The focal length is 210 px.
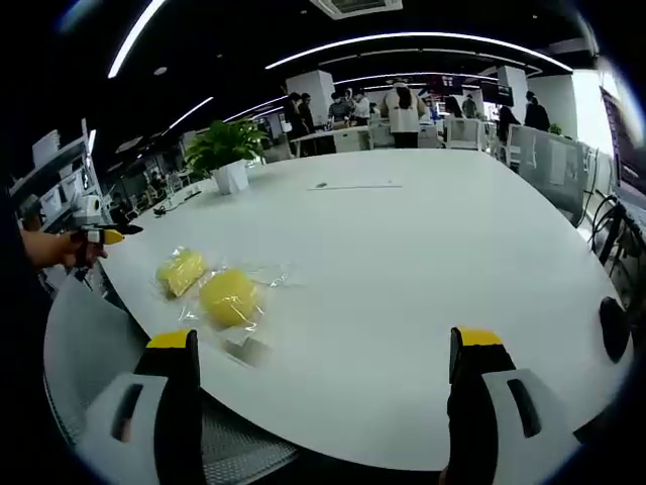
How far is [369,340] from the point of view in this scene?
19.6cm

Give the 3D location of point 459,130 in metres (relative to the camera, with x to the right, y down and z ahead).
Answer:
(1.563, -1.239, 1.862)

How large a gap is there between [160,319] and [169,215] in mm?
828

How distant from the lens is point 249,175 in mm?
1128

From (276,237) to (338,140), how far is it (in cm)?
300.7

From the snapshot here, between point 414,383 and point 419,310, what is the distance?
0.087 m

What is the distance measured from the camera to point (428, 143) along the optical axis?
8.167 feet

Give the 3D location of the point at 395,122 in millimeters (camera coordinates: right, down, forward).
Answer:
(874, -1426, 2252)

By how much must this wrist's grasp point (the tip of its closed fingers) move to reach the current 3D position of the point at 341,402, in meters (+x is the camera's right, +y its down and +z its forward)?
(0.004, 0.088, 0.016)

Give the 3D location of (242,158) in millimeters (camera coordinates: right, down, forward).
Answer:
(-337, -330, 789)

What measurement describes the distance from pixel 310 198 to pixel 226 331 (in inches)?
16.76

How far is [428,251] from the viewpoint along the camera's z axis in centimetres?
29.3

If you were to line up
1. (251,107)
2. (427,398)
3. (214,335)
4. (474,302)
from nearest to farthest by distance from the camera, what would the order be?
(427,398) < (474,302) < (214,335) < (251,107)

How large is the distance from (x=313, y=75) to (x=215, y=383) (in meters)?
6.191

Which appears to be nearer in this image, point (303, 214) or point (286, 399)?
point (286, 399)

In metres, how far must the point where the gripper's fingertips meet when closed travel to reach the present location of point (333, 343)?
0.092

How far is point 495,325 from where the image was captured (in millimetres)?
159

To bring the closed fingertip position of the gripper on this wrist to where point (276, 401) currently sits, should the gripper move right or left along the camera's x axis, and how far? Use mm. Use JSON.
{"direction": "left", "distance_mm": 56}

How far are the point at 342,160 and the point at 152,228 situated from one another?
0.965m

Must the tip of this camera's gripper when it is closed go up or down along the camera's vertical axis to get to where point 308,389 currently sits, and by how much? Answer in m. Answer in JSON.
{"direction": "down", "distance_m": 0.085}

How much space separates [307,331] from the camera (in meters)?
0.220

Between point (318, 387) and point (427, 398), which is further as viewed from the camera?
point (318, 387)

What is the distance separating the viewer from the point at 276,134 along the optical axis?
221.81 inches

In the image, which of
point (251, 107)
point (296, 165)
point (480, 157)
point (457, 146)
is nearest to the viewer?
point (480, 157)

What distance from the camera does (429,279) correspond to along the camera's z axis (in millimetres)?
246

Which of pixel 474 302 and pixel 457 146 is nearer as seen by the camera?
pixel 474 302

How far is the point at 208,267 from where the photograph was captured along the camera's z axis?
14.77 inches
